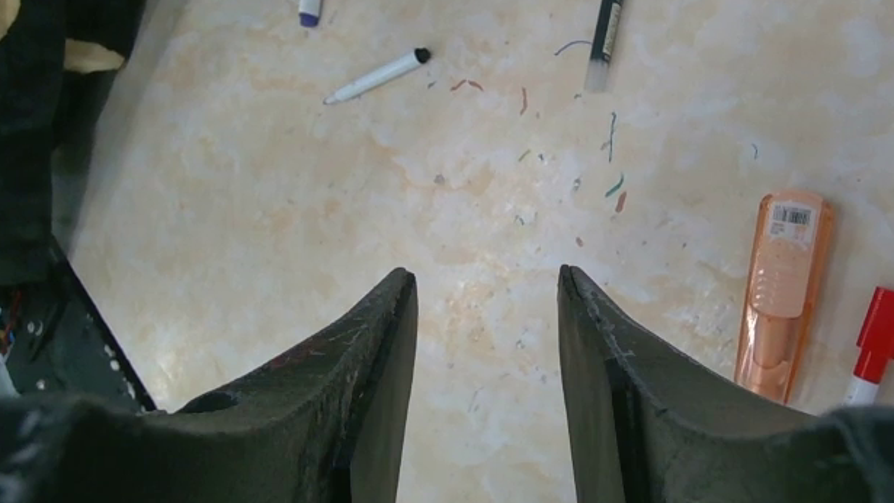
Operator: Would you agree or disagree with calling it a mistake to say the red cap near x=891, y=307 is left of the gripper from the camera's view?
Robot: Agree.
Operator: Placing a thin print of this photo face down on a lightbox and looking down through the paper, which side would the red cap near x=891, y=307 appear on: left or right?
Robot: Left.
